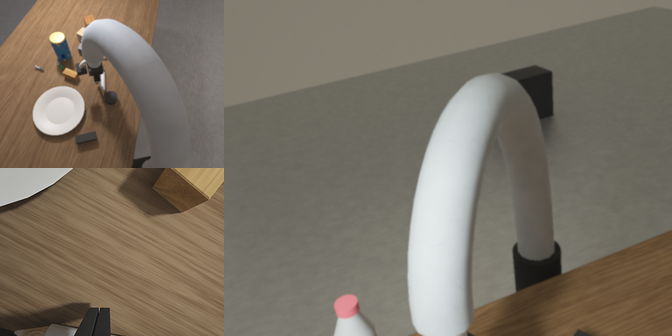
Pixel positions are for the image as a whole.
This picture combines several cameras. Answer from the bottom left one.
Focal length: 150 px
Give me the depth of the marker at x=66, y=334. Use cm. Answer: Roughly 10.2 centimetres from the viewpoint.
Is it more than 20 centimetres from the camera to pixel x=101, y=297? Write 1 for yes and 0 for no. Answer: 0
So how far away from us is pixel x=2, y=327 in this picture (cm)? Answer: Its depth is about 11.7 centimetres.
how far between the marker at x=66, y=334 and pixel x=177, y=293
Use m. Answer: Just about 0.085 metres.
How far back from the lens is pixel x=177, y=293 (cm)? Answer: I'd estimate 11.4 centimetres.
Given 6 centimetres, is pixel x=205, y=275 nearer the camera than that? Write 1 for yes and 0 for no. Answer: 0
